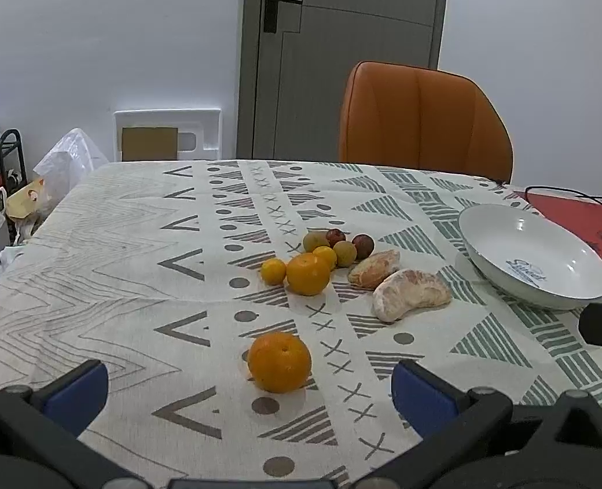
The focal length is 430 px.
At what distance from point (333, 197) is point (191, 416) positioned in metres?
0.379

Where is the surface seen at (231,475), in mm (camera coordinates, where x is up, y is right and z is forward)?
(-133, -37, 220)

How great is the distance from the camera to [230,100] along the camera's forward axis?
69.64 inches

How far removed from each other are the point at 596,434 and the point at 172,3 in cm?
186.9

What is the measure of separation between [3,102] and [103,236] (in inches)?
66.67

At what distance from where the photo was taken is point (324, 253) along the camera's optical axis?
416 millimetres

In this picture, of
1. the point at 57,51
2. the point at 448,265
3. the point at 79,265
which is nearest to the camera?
the point at 79,265

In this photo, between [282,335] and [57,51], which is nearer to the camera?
[282,335]

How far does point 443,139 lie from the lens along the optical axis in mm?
996

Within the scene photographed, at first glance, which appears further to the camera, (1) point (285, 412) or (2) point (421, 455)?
(1) point (285, 412)

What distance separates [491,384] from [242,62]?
168.7cm

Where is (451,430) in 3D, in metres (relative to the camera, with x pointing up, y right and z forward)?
(-0.037, 0.031, 0.077)

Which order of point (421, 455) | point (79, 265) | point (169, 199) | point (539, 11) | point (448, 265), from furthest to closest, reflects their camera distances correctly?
point (539, 11)
point (169, 199)
point (448, 265)
point (79, 265)
point (421, 455)

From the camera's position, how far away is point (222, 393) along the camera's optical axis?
0.274 m

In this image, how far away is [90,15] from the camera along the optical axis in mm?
1456

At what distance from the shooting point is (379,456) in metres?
0.243

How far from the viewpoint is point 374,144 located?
2.931 feet

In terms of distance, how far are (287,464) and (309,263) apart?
0.184m

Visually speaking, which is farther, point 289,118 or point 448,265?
point 289,118

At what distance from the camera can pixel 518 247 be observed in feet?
1.669

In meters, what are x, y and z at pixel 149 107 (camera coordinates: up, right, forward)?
(0.601, -0.643, 1.713)

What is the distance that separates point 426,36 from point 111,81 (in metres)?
1.417

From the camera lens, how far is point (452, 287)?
16.53 inches
